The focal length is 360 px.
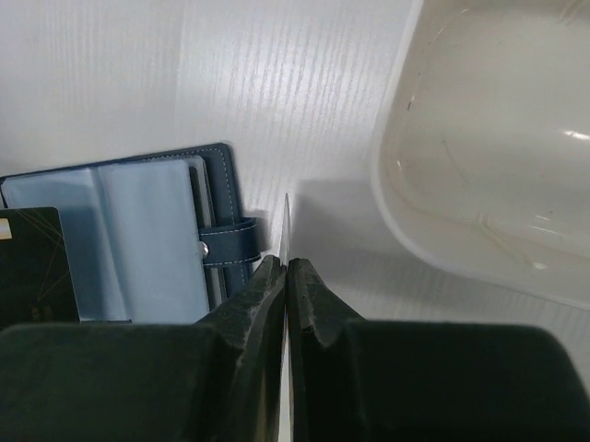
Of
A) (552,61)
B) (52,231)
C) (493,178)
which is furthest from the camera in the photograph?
(52,231)

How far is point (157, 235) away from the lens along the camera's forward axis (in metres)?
0.201

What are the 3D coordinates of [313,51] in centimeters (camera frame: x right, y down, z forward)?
(0.9, -8.5, 17.6)

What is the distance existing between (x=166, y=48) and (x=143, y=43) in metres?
0.014

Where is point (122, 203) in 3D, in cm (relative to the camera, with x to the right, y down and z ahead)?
(-9.7, -1.2, 20.1)

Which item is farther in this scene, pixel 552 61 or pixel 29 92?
pixel 29 92

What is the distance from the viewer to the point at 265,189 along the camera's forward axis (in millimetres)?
197

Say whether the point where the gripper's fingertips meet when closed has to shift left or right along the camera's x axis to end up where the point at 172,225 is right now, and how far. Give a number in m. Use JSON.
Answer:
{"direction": "left", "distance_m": 0.065}

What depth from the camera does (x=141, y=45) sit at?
0.191 meters

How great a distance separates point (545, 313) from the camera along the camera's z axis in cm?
18.6

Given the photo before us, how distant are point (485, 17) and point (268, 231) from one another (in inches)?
5.58

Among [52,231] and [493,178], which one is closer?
[493,178]

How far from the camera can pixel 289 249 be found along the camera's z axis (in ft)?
0.663

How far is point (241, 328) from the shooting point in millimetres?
74

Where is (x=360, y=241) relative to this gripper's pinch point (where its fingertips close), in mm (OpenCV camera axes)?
(38, -9, 45)

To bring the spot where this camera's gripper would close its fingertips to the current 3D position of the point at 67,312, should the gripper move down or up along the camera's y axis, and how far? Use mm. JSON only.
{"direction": "down", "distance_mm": 33}

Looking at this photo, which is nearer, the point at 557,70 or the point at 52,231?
the point at 557,70

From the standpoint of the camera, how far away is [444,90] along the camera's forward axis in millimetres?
167

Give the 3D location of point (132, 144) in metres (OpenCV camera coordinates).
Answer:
(-0.094, -0.046, 0.206)

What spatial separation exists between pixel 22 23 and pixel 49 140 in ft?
0.213

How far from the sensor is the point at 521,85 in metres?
0.161

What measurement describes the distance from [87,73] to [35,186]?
0.248 ft

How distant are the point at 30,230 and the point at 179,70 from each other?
0.115 metres

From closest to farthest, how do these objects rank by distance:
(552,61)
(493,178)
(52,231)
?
1. (552,61)
2. (493,178)
3. (52,231)

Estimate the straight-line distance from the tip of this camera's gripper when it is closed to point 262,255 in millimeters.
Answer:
60

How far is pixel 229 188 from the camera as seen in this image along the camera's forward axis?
0.195 meters

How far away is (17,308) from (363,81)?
21.8cm
